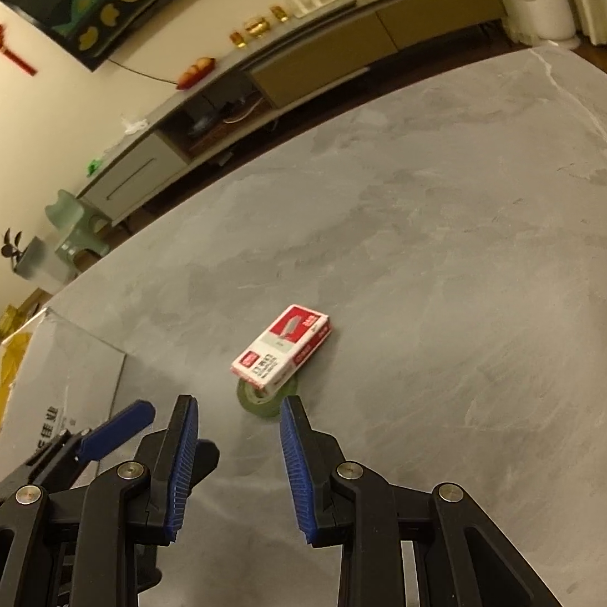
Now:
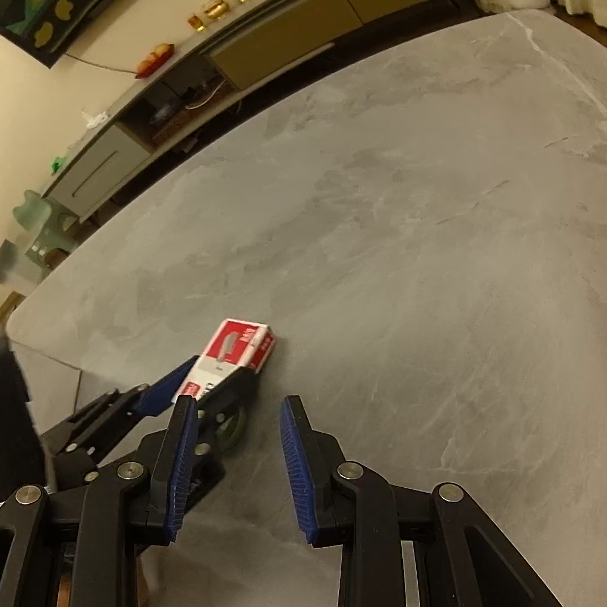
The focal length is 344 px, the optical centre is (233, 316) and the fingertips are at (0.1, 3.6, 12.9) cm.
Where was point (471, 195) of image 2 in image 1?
[492, 209]
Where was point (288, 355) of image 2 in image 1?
[338, 337]
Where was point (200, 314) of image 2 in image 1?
[252, 302]
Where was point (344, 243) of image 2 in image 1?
[384, 246]
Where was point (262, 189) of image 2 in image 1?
[311, 198]
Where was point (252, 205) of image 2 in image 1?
[301, 210]
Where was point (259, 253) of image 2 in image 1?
[309, 251]
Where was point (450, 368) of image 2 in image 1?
[472, 348]
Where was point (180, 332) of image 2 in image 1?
[232, 318]
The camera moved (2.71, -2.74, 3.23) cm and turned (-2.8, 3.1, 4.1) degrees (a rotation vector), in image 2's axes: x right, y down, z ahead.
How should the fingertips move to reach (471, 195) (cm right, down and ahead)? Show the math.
In image 1: (492, 209)
Lens distortion: too large to triangulate
Depth ≈ 17.7 cm
Right of the camera ≈ 15.8 cm
Down from the camera ≈ -8.0 cm
Offset = (right, down, depth) - fingertips = (15.8, -8.0, 17.7) - (0.1, 3.6, 12.9) = (15.7, -11.6, 4.8) cm
Between the fingers? no
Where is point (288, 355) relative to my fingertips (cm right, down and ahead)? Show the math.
In image 1: (338, 337)
Lens distortion: small
With the camera's turn undone = (338, 337) rotated by (2.8, -3.1, -4.1) degrees = (318, 313)
Parallax in y = 313 - 355 = -42 px
Pixels from centre = 313 - 316 = -3 px
Depth = (focal length × move down - pixels from centre × move ahead) / parallax = (344 × (-2.74) - (-3) × 3.23) / (-42) = (-942.56 - (-9.69)) / (-42) = -932.87 / (-42) = 22.2 cm
Right of the camera = (x - centre x) × depth / focal length = (288 - 233) × 22.2 / 344 = 3.5 cm
Down from the camera = (y - centre y) × depth / focal length = (355 - 316) × 22.2 / 344 = 2.5 cm
Offset = (right, down, depth) - fingertips = (3.5, 2.5, 22.2) - (0.1, 3.6, 12.9) = (3.4, -1.1, 9.3) cm
Between the fingers? no
